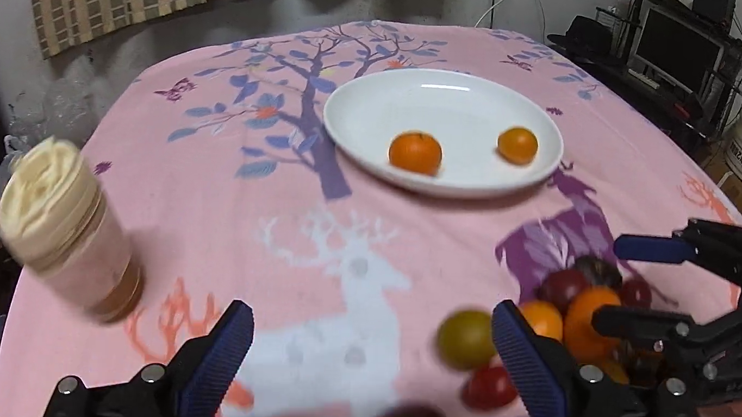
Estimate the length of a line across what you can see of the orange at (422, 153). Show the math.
True size: about 4.5 cm
Edge pixels: (390, 145), (441, 158)
Size in the image = sqrt((441 - 390)^2 + (158 - 145)^2) = 53 px
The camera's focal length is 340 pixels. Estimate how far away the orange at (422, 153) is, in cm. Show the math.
Distance = focal length * true size / size in the image = 340 * 4.5 / 53 = 28.9 cm
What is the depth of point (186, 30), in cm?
84.0
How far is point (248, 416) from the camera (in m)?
0.16
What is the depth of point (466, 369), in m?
0.17
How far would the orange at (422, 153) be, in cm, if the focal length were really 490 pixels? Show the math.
Distance = focal length * true size / size in the image = 490 * 4.5 / 53 = 41.6 cm
